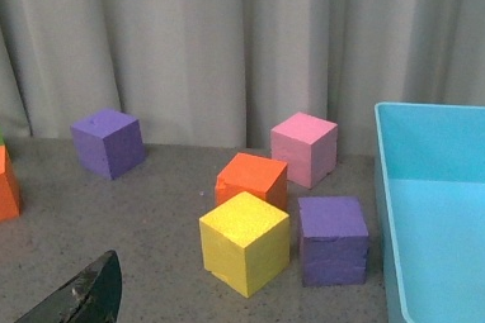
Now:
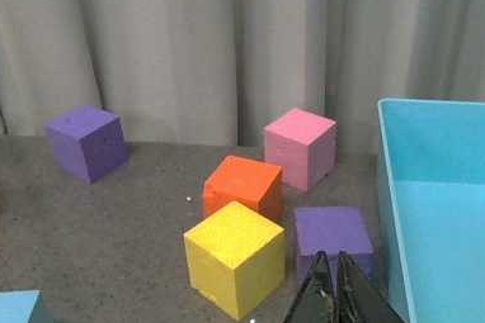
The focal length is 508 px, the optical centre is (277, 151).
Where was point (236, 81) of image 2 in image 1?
[245, 88]
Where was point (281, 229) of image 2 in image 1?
[286, 215]
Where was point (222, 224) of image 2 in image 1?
[234, 210]
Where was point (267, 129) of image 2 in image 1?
[273, 131]
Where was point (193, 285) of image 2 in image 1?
[206, 267]
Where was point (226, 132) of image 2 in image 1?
[236, 134]
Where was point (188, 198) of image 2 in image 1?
[201, 193]
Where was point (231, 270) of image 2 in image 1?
[242, 249]
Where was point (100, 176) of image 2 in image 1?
[120, 174]
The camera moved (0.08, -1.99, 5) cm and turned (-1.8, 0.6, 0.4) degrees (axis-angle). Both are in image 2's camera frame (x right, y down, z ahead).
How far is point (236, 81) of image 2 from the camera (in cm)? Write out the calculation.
Match in image 1: (245, 88)
Lens distortion: small
With the camera's turn undone = (245, 88) rotated by (1.8, -0.6, -0.4) degrees = (239, 72)
Shift in y = 72 - 81 = -9 px, too small to triangulate
Depth by eye: about 63.0 cm
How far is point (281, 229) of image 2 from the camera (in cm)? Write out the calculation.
Match in image 1: (286, 215)
Lens distortion: small
With the camera's turn undone = (286, 215) rotated by (1.8, -0.6, -0.4) degrees = (281, 199)
Shift in y = 199 - 229 = -30 px
Pixels from centre = 199 - 151 = 48 px
Depth = (focal length * move down - pixels from centre * move ahead) / shift = (508 * (-1.99) - 48 * 5) / (-30) = (-1010.92 - 240) / (-30) = -1250.92 / (-30) = 41.7 cm
